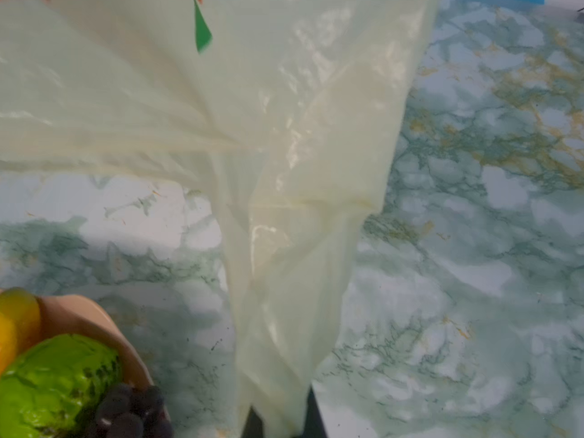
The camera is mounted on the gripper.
[request] What distance separates pixel <0, 225> from the camera? Report lengths in cm. Just the number.
[reply] 28.8
[request] From where this photo was taken, how far away is pixel <582, 157>? Report lengths in cm. Just the number.
[reply] 32.2
[request] Can you tell how far pixel <406, 331> is from the camera? Report lengths in cm. Just the number.
[reply] 28.3
[request] Let me know the depth of pixel <85, 258>. Report lengths in cm. Just the number.
[reply] 28.5
